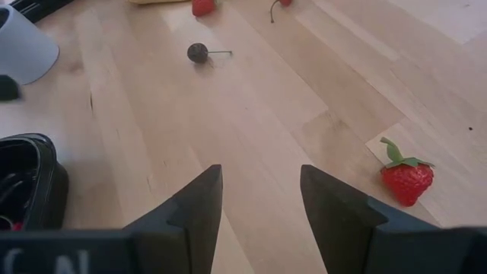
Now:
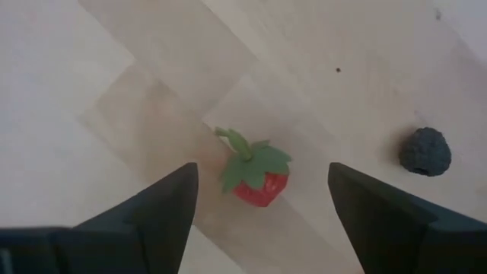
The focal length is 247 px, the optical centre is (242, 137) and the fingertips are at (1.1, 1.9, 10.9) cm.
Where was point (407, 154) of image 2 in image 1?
out of view
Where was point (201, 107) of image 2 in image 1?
[365, 137]
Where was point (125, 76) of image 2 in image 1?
[321, 115]
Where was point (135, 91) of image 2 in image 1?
[326, 123]
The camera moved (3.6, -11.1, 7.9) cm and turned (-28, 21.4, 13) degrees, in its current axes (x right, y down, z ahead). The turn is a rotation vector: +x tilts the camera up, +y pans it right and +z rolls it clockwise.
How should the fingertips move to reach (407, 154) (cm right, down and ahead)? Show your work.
Same point in image 1: out of view, so can't triangulate
Depth ≈ 14.4 cm
Right of the camera = (x - centre x) · depth / focal length = (407 - 242) · 14.4 / 247 = 9.6 cm
Down from the camera = (y - centre y) · depth / focal length = (154 - 137) · 14.4 / 247 = 1.0 cm
From the fingertips = (right, down, depth) - fingertips = (9.6, 1.0, 14.4) - (1.1, 1.9, 10.9) = (8.5, -0.9, 3.5) cm
Is that point where the fingertips would close? no
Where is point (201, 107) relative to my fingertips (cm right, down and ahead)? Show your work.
Same point in image 1: (365, 137)
Lens distortion: small
Without the rotation = (365, 137) rotated by (28, -21.4, -13) degrees = (255, -7)
Disparity in y = -7 - 107 = -114 px
Pixels from centre = -7 - 137 = -144 px
Depth = (focal length · move down - pixels from centre · move ahead) / disparity = (247 · (-11.1) - (-144) · 7.9) / (-114) = (-2741.7 - (-1137.6)) / (-114) = -1604.1 / (-114) = 14.1 cm
Right of the camera = (x - centre x) · depth / focal length = (201 - 242) · 14.1 / 247 = -2.3 cm
Down from the camera = (y - centre y) · depth / focal length = (107 - 137) · 14.1 / 247 = -1.7 cm
From the fingertips = (right, down, depth) - fingertips = (-2.3, -1.7, 14.1) - (1.1, 1.9, 10.9) = (-3.4, -3.6, 3.2) cm
Is that point where the fingertips would close? no
